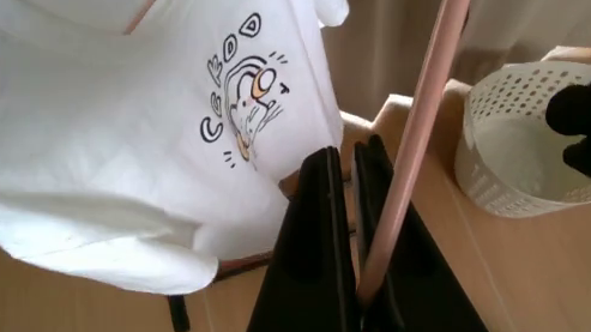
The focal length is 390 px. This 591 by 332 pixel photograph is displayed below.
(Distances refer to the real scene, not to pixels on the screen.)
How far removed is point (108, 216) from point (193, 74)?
16.4cm

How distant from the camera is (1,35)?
0.813 ft

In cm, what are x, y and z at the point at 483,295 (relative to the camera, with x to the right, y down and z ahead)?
(55.0, 37.8, 110.4)

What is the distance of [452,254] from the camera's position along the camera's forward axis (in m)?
1.155

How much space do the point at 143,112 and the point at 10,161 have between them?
119 millimetres

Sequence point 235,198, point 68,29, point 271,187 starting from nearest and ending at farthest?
point 68,29 → point 235,198 → point 271,187

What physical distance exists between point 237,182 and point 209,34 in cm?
21.9

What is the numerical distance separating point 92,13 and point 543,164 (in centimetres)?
129.8

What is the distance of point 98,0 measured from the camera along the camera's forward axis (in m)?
0.297

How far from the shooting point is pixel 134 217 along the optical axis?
0.419 meters

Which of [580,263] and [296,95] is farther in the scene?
[580,263]

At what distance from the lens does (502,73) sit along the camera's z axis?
100.8 centimetres

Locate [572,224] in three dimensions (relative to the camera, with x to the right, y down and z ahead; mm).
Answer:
(841, 178, 1138)

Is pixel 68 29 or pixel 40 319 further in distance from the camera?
pixel 40 319

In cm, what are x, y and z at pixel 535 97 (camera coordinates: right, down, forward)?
(70.3, -20.1, 111.7)

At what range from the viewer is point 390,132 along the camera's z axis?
1309mm

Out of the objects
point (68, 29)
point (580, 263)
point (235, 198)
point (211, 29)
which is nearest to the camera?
point (68, 29)

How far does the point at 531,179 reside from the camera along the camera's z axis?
1191 mm

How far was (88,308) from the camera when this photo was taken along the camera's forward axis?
1265mm

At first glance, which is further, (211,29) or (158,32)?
(211,29)

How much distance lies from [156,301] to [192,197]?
881mm

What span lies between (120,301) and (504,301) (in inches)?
46.07

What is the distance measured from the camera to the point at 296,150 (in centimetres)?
83.1
